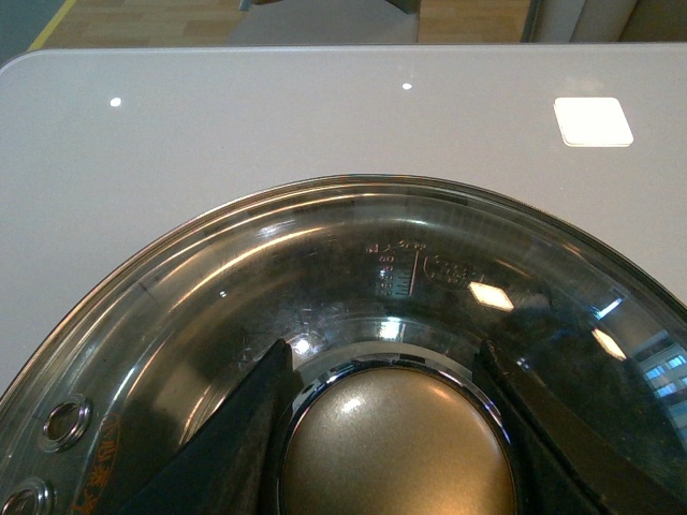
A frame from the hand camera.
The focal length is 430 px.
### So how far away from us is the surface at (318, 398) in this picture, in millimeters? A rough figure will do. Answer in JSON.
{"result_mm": 83}

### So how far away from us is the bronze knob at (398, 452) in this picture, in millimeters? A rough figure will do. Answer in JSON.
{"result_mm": 79}

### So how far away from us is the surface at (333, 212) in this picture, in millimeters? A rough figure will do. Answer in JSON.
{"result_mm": 187}

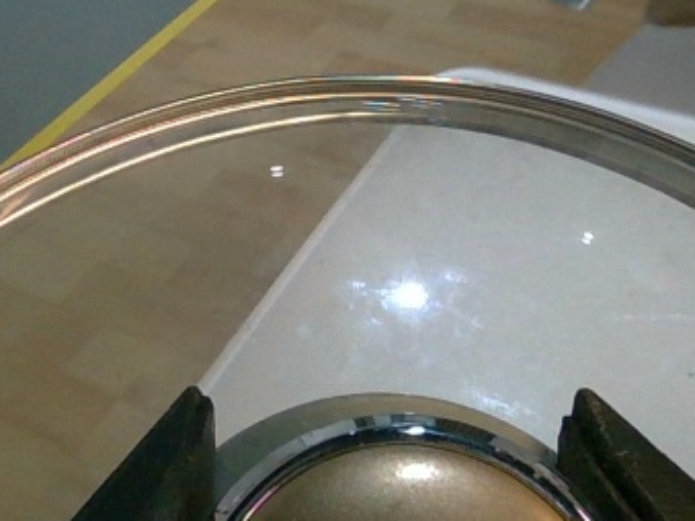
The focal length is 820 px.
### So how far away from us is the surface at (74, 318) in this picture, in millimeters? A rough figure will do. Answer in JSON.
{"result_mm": 168}

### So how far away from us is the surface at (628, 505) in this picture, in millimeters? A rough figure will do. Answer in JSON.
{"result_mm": 81}

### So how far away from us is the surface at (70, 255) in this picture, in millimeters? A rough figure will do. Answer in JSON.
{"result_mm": 171}

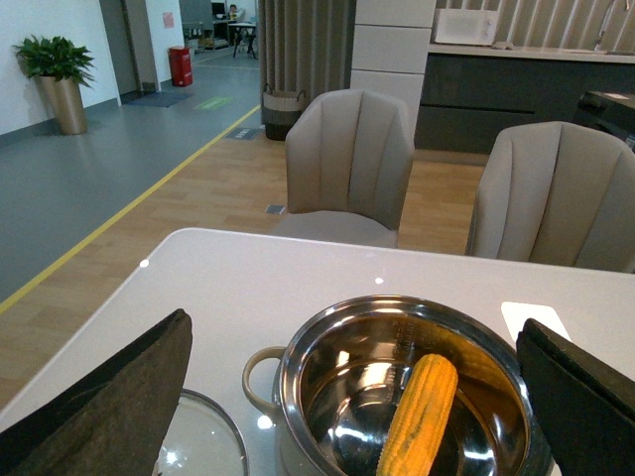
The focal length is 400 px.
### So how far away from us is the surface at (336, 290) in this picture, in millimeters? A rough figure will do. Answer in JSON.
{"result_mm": 700}

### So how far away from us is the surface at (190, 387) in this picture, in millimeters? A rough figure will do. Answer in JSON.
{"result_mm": 513}

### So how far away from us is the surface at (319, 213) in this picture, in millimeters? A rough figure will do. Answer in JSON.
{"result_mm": 1587}

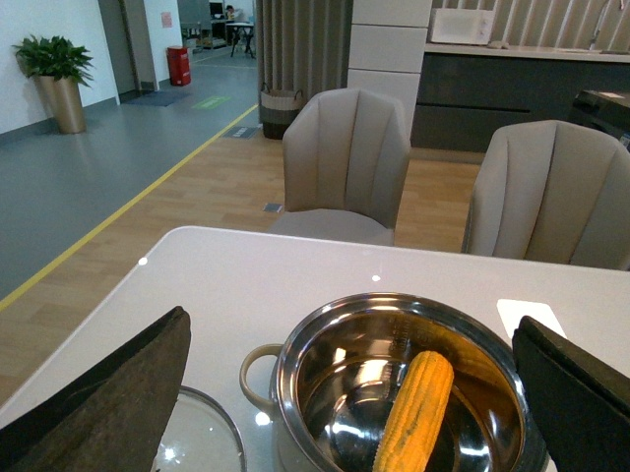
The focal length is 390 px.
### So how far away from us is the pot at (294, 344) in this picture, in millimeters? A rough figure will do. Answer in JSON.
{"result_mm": 389}

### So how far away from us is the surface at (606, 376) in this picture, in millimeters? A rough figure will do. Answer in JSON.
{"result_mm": 76}

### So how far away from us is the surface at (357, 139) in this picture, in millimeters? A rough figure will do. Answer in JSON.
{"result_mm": 1483}

